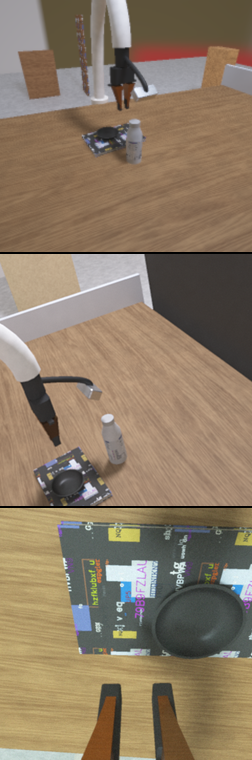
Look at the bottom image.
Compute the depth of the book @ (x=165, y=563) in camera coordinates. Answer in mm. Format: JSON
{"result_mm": 186}
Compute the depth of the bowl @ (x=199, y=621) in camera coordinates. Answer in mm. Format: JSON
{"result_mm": 216}
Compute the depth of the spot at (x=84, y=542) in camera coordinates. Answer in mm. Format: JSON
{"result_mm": 179}
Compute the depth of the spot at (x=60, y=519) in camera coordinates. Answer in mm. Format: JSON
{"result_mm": 180}
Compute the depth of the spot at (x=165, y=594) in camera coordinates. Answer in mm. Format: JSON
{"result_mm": 204}
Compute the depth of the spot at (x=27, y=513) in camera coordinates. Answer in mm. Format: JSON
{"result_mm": 179}
